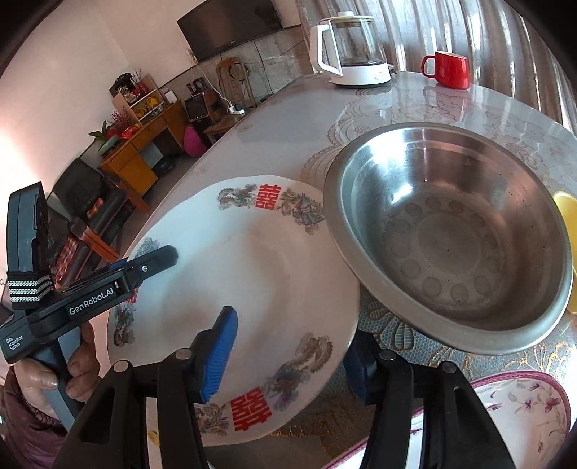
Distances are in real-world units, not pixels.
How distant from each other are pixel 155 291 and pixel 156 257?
0.031 meters

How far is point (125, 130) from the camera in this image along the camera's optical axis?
178.9 centimetres

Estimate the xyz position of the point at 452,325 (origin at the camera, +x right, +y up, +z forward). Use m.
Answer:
(0.062, -0.027, 0.061)

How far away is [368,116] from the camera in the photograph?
10.24 inches

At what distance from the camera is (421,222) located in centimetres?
14.5

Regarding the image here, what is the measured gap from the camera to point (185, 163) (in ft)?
7.738

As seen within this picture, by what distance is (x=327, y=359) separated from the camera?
0.284 feet

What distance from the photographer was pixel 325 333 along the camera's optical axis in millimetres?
96

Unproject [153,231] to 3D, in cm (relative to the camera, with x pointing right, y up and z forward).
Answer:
(-12.6, 2.0, 18.7)

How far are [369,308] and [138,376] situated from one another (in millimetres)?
128

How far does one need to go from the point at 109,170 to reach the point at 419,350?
2637 millimetres

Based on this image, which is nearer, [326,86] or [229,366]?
[229,366]

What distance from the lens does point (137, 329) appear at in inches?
5.53

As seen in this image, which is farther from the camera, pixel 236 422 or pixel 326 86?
pixel 326 86

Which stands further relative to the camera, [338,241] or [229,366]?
[229,366]

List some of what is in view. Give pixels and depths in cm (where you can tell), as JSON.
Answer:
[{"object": "yellow bowl", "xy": [566, 217]}, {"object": "steel bowl", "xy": [454, 231], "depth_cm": 13.0}, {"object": "purple-flowered plate", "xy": [512, 408]}]

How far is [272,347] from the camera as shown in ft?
0.393

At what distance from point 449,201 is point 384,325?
4.59 inches
